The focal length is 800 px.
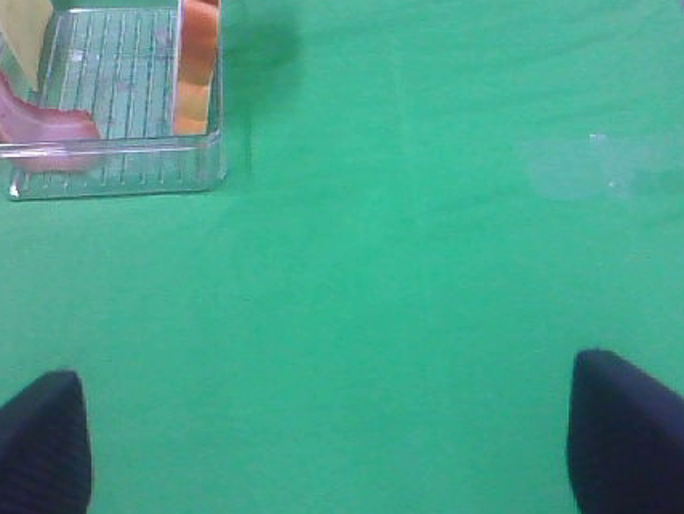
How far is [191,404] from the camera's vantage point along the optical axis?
378mm

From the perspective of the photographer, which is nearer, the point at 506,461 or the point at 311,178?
the point at 506,461

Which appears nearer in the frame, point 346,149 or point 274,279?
point 274,279

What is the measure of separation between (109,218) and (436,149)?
0.195 m

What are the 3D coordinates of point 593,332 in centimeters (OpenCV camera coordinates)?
(12.6, 3.7, 41.1)

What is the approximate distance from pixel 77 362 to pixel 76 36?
0.825ft

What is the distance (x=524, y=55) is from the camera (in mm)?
536

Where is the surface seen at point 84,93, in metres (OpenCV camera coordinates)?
(-0.163, -0.103, 0.498)

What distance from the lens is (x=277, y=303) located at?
0.413 metres

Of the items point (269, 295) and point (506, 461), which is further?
point (269, 295)

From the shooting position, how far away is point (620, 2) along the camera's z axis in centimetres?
57.5

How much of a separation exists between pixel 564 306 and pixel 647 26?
25.3 centimetres

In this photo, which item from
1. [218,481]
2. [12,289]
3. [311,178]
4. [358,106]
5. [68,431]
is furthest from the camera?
[358,106]

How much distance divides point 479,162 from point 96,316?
0.235 meters

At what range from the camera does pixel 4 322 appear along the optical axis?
399 millimetres

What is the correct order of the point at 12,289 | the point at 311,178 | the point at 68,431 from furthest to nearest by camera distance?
the point at 311,178, the point at 12,289, the point at 68,431

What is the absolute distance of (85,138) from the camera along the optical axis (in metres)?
0.458

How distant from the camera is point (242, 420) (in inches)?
14.76

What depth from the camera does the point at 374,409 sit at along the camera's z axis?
0.381m

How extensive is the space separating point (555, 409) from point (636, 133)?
0.202 m

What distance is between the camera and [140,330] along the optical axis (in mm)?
400

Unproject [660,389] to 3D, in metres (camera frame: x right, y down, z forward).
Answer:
(0.041, 0.017, 0.106)

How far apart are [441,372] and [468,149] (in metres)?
0.152
